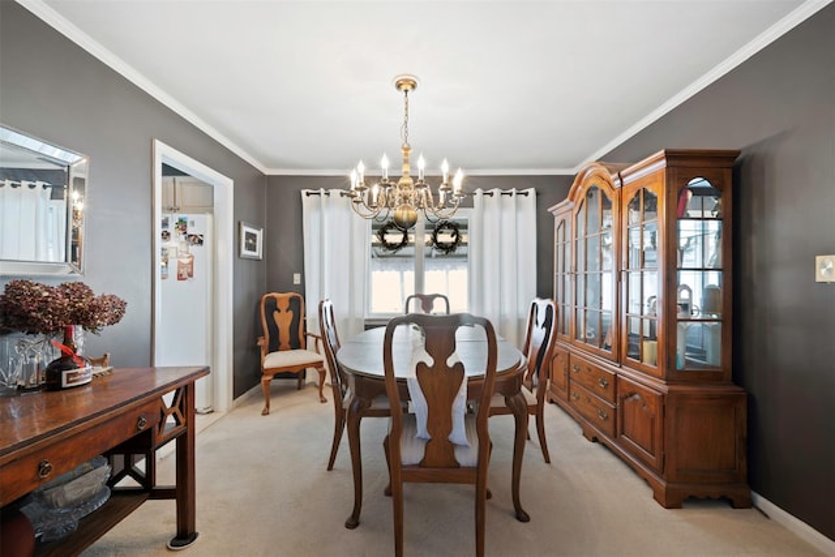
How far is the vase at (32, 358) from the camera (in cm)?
139.5
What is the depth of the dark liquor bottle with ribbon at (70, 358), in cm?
141.4
